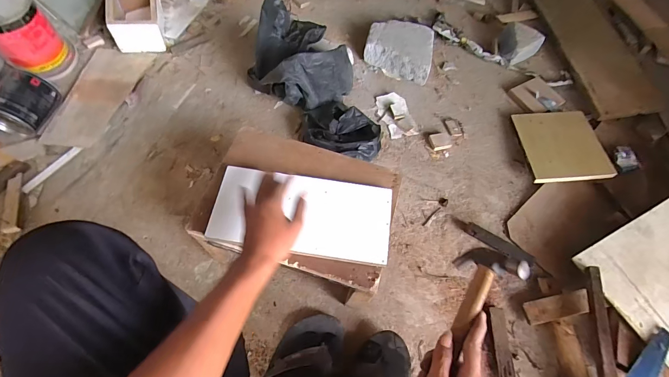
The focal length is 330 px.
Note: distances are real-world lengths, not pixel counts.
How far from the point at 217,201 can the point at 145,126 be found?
485mm

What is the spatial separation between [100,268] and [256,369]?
0.43 meters

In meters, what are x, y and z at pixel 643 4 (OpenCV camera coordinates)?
(1.102, -0.656, 1.171)

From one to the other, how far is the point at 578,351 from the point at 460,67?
2.654ft

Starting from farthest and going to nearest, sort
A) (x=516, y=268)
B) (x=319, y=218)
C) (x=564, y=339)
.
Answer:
1. (x=564, y=339)
2. (x=319, y=218)
3. (x=516, y=268)

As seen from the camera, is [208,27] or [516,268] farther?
[208,27]

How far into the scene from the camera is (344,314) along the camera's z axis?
0.68 meters

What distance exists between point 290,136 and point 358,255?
1.530 ft

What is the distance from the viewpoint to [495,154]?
0.90 m

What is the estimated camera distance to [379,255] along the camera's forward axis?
0.52 m

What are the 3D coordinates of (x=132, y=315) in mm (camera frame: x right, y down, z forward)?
(-208, 130, 337)

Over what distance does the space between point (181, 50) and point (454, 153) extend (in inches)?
33.59

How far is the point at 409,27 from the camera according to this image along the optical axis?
1013 millimetres

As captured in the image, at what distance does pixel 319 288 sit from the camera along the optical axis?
28.12 inches

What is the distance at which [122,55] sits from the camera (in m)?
0.95

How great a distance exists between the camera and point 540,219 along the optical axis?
0.80 m

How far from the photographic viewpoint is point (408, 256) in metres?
0.75

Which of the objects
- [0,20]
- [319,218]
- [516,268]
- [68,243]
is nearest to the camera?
[68,243]

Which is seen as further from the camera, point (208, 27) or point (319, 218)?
point (208, 27)

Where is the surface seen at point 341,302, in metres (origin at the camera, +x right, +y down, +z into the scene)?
(0.014, 0.240, 0.690)

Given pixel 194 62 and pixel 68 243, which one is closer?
pixel 68 243

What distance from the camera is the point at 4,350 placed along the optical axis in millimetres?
317

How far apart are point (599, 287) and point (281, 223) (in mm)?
680
